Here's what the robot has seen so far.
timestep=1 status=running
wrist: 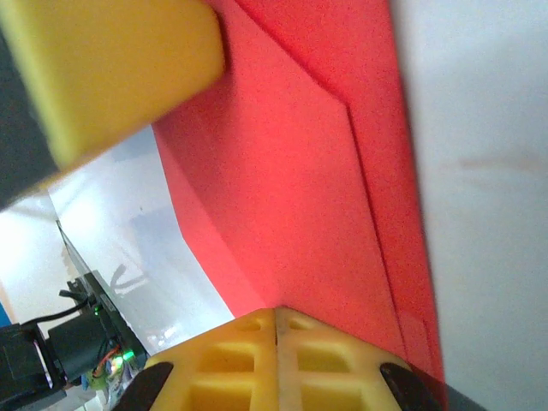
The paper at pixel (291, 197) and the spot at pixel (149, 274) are 15.8 cm apart.
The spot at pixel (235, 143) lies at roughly 8.2 cm from the camera.
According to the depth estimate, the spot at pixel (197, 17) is 6.4 cm from the camera.
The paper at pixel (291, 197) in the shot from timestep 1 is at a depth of 7.3 cm.
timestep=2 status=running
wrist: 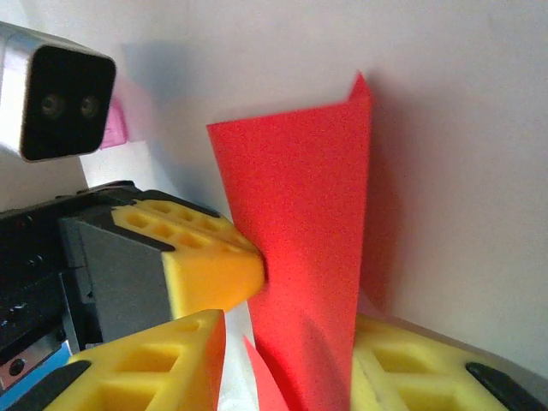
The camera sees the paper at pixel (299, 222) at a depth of 10.0 cm.
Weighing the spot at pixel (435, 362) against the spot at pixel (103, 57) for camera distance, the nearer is the spot at pixel (435, 362).
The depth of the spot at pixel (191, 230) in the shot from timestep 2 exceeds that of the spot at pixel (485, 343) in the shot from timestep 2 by 6.5 cm.
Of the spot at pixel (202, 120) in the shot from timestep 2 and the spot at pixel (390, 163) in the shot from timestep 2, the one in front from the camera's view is the spot at pixel (390, 163) in the shot from timestep 2.
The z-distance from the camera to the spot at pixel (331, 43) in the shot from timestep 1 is 5.3 cm.
